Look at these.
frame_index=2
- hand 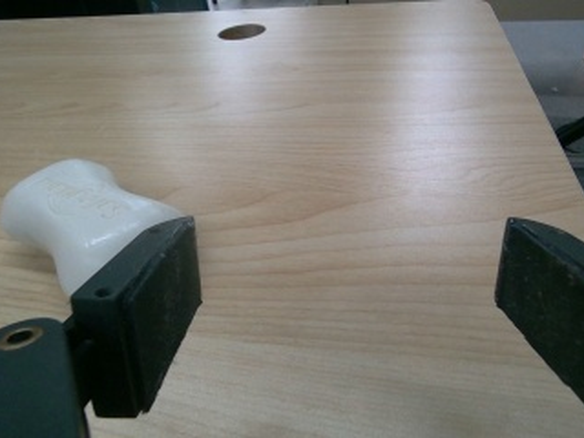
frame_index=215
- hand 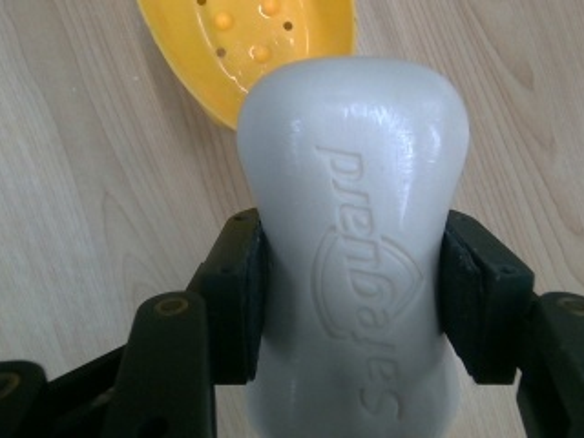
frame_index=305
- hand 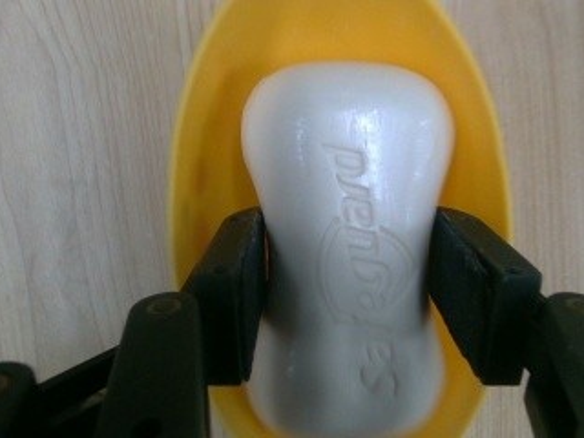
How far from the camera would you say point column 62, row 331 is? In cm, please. 14.5
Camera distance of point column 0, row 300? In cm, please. 14.3
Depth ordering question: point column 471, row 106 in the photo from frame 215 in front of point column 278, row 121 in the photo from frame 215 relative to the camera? no
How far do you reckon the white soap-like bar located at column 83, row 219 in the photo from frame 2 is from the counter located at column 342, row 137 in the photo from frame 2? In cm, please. 14.1
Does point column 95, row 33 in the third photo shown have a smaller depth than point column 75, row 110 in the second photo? yes
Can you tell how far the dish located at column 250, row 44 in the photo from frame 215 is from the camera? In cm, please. 17.8
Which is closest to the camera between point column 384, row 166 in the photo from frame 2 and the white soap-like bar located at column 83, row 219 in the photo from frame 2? white soap-like bar located at column 83, row 219 in the photo from frame 2
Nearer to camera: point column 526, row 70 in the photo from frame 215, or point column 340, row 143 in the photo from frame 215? point column 340, row 143 in the photo from frame 215
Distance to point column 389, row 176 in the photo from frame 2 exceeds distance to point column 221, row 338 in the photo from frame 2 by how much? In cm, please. 5.6
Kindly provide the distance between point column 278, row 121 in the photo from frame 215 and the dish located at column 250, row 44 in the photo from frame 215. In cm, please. 12.7
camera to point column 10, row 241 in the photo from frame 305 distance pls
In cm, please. 14.1
